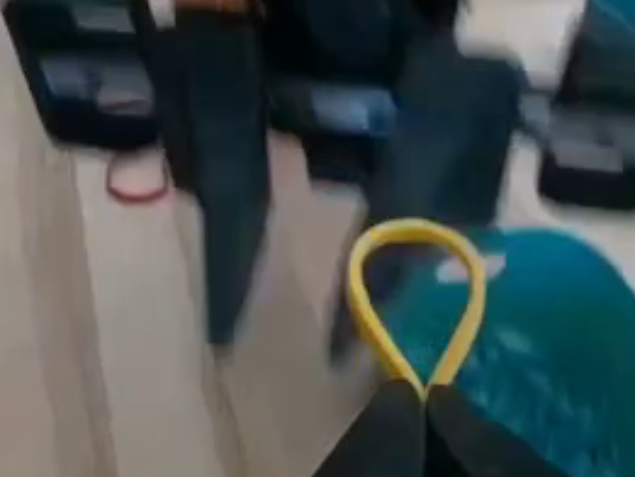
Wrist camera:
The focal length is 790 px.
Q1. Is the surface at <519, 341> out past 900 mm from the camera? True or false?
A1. false

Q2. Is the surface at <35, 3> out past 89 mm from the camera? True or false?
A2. true

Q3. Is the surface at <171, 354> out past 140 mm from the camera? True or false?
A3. true

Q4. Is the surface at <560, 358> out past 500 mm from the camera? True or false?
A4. false

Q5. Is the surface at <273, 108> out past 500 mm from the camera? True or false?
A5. false

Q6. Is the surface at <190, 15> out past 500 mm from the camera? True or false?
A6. false

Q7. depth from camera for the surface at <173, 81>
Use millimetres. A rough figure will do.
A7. around 206 mm

